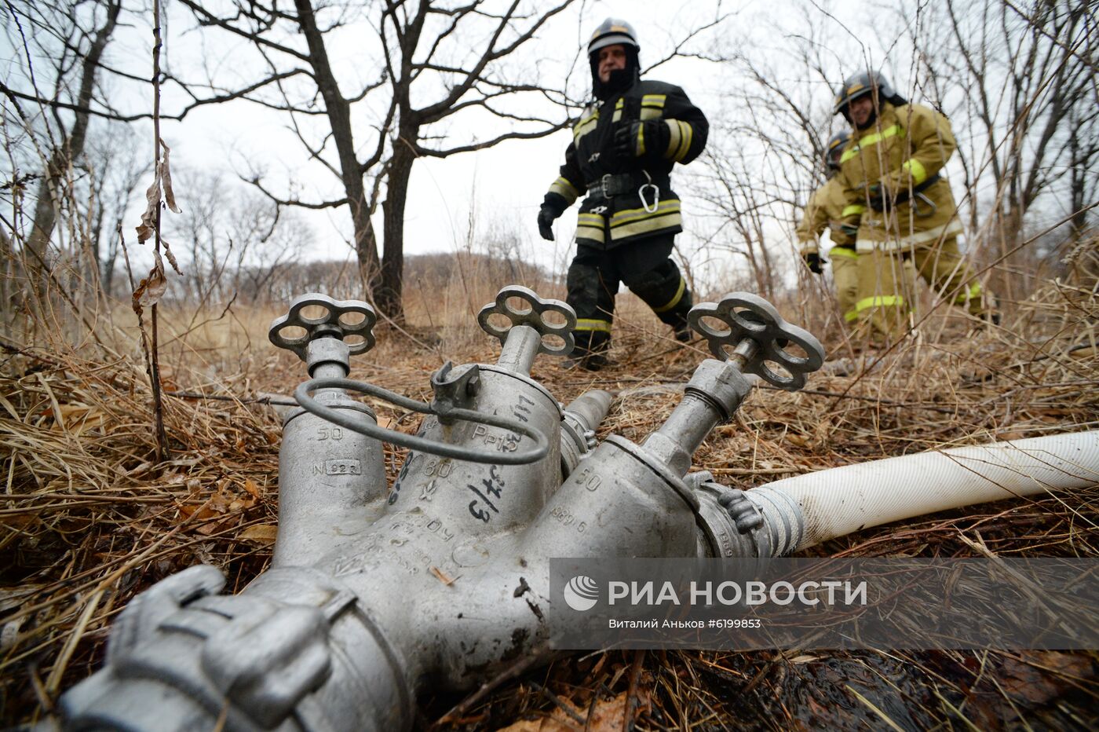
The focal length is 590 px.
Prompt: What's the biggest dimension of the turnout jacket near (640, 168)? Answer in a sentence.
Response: It measures roughly 96 centimeters.

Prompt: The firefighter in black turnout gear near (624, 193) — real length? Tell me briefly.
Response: 180 centimeters, roughly.

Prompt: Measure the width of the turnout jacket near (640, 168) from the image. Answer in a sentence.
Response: I'd say 64 centimeters.

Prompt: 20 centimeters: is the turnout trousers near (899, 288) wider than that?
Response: yes

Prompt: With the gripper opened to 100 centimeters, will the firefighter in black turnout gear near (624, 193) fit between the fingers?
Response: yes

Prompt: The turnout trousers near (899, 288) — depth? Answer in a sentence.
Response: It's 348 centimeters away.

